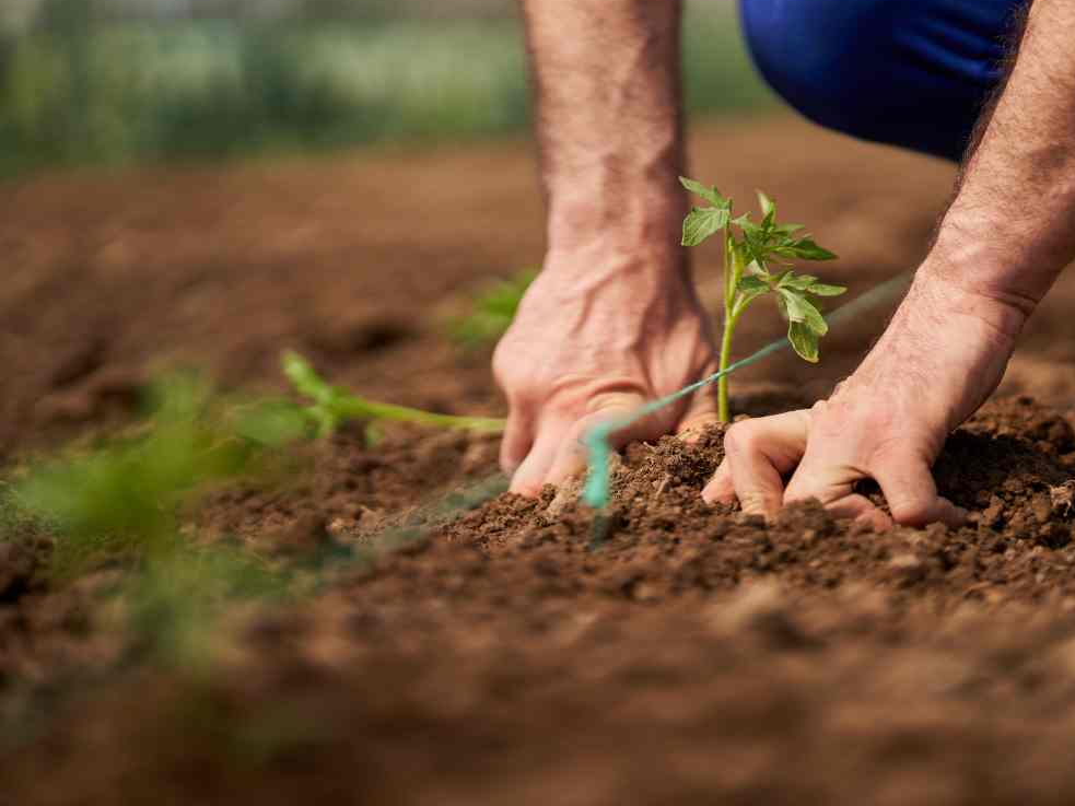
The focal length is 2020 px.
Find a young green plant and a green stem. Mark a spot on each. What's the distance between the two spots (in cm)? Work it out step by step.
Young green plant: pixel (761, 272), depth ≈ 93.9 cm
Green stem: pixel (728, 329), depth ≈ 95.4 cm
Offset in the image plane ≈ 3.0 cm
Depth offset = 95.4 - 93.9 = 1.5 cm
Straight-line distance = √(offset in the image plane² + depth offset²) = √(3.0² + 1.5²) = 3.4 cm
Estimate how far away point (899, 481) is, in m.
0.87
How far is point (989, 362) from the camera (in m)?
0.89
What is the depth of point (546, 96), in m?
1.09
